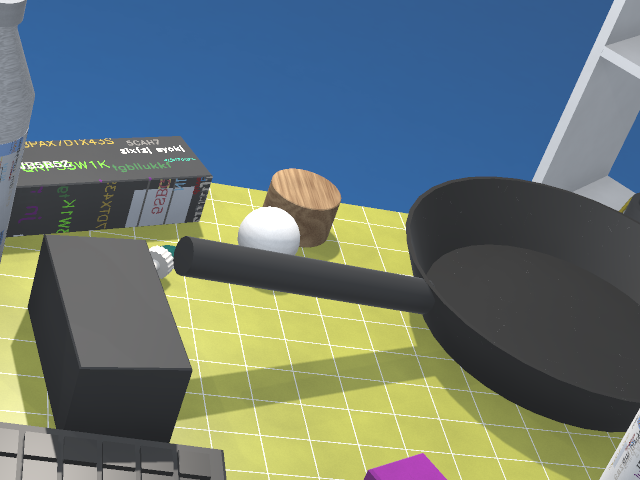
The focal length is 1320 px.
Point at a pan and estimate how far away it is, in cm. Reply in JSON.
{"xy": [502, 280], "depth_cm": 91.6}
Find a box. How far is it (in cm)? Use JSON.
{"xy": [107, 338], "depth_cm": 66.1}
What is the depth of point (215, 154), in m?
2.63
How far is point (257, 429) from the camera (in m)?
0.72
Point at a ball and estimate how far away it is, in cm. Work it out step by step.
Location: (270, 231)
Endpoints: (241, 223), (299, 233)
Apparent size = √((299 - 241)² + (233 - 223)²) = 59 px
Real size ≈ 3.6 cm
Depth = focal length × real size / apparent size = 1320 × 3.6 / 59 = 80.5 cm
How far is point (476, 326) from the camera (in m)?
0.86
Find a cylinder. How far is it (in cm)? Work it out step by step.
Location: (305, 202)
Endpoints: (266, 196), (333, 218)
Apparent size = √((333 - 266)² + (218 - 196)²) = 71 px
Real size ≈ 4.7 cm
Depth = focal length × real size / apparent size = 1320 × 4.7 / 71 = 87.4 cm
